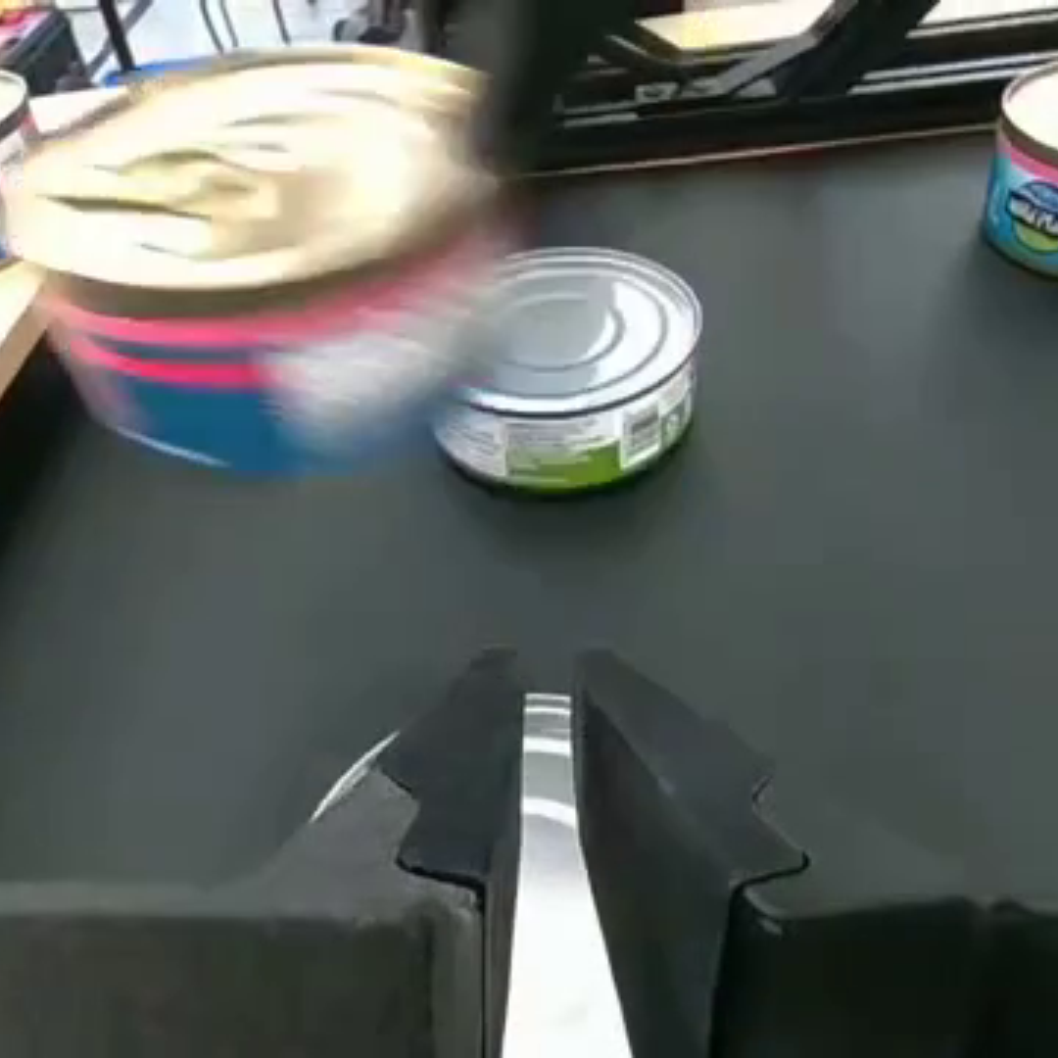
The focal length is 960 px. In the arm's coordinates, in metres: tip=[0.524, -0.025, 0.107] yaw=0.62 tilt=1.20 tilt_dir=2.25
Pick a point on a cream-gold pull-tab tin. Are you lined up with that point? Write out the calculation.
Cream-gold pull-tab tin: at (254, 224)
Going straight down, the gripper lands at: (582, 1045)
Error right in the picture ≈ -0.036 m
Error up in the picture ≈ 0.071 m
Picture right, in the arm's axes = (cos(yaw), sin(yaw)) = (cos(0.62), sin(0.62)) = (0.814, 0.581)
Picture up, in the arm's axes = (-sin(yaw), cos(yaw)) = (-0.581, 0.814)
Move = error right × picture right + error up × picture up = -0.036 × (0.814, 0.581) + 0.071 × (-0.581, 0.814) = (-0.071, 0.037) m
New position = tip + move = (0.524, -0.025) + (-0.071, 0.037) = (0.453, 0.012) m
Distance to move = √((-0.071)² + 0.037²) = 0.080 m
Lined up (within 0.02 m)? 0.080 ≥ 0.02, so no
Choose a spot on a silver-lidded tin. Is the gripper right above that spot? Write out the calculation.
Silver-lidded tin: at (574, 412)
Going straight down, the gripper lands at: (582, 1045)
Error right in the picture ≈ 0.014 m
Error up in the picture ≈ 0.147 m
Picture right, in the arm's axes = (cos(yaw), sin(yaw)) = (cos(0.62), sin(0.62)) = (0.814, 0.581)
Picture up, in the arm's axes = (-sin(yaw), cos(yaw)) = (-0.581, 0.814)
Move = error right × picture right + error up × picture up = 0.014 × (0.814, 0.581) + 0.147 × (-0.581, 0.814) = (-0.074, 0.128) m
New position = tip + move = (0.524, -0.025) + (-0.074, 0.128) = (0.450, 0.103) m
Distance to move = √((-0.074)² + 0.128²) = 0.148 m
Lined up (within 0.02 m)? 0.148 ≥ 0.02, so no
